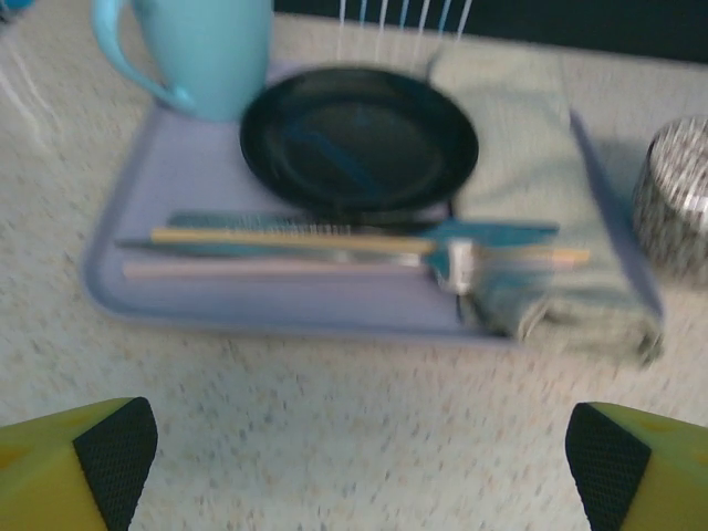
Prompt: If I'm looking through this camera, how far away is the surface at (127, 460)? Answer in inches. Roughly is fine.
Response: I'd estimate 3 inches.

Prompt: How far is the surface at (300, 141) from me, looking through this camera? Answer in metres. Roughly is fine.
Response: Around 0.27 metres.

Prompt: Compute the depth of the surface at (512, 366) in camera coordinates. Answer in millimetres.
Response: It's roughly 220 millimetres from the lens.

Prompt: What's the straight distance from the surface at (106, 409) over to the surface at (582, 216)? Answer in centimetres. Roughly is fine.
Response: Somewhere around 26 centimetres.

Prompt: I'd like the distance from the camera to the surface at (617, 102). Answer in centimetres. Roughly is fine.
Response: 37 centimetres from the camera.

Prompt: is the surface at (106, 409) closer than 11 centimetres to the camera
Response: yes

